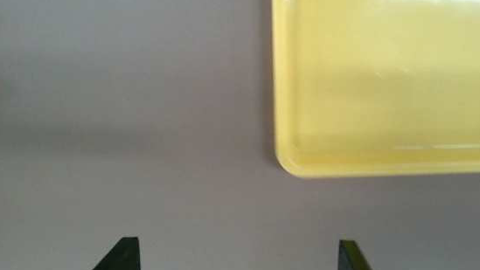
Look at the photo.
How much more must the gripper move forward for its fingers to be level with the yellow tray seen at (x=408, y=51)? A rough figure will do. approx. 11 inches
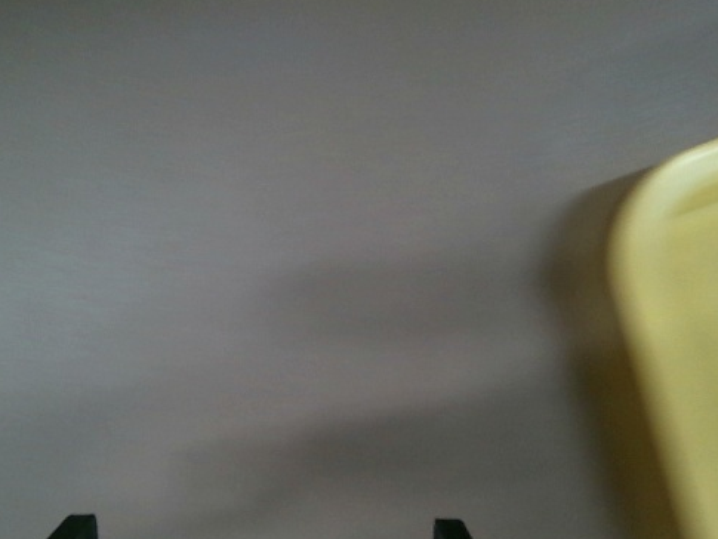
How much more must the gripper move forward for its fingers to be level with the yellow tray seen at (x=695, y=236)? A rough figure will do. approx. 3 inches
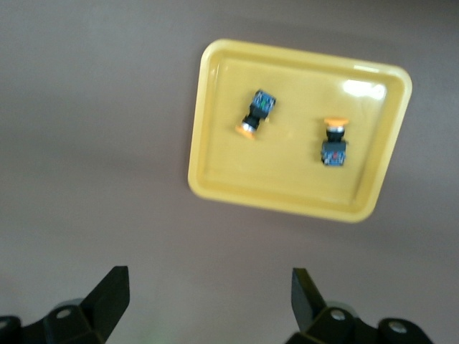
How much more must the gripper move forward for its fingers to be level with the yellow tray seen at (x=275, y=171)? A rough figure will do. approx. 14 inches
